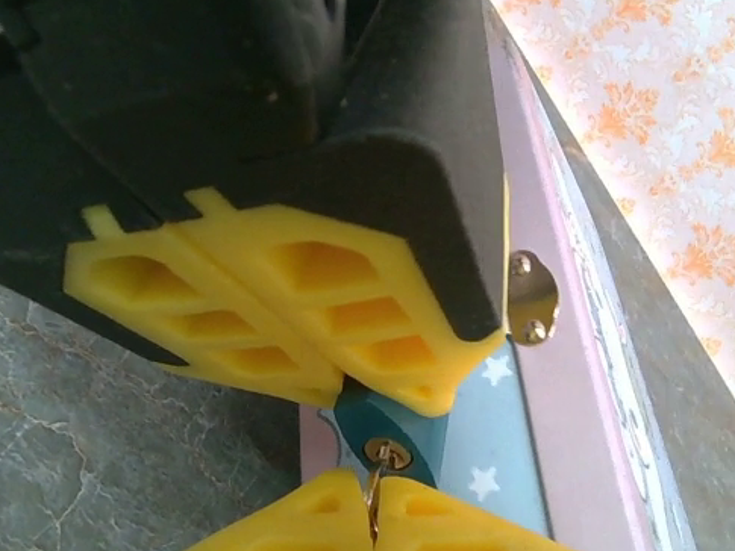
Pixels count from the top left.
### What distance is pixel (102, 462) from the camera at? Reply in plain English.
It's about 16.1 cm away.

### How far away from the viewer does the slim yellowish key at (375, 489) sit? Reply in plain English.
About 8.5 cm.

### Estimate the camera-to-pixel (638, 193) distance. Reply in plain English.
Maybe 51.6 cm.

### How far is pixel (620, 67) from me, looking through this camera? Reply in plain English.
About 50.1 cm.

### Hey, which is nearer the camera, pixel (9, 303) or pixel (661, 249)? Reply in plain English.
Going with pixel (9, 303).

